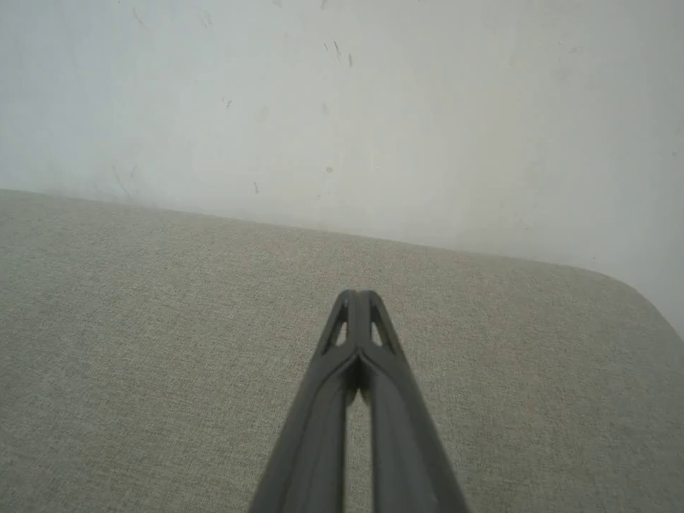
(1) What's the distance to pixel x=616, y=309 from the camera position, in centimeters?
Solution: 37.5 cm.
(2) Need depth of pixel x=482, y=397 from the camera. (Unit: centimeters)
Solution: 26.0 cm.
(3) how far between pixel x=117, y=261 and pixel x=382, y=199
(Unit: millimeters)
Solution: 361 mm.
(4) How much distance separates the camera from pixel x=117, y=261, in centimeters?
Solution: 37.7 cm.
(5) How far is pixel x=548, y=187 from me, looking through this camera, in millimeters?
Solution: 489 mm.
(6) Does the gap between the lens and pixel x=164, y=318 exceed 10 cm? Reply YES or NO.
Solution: YES.
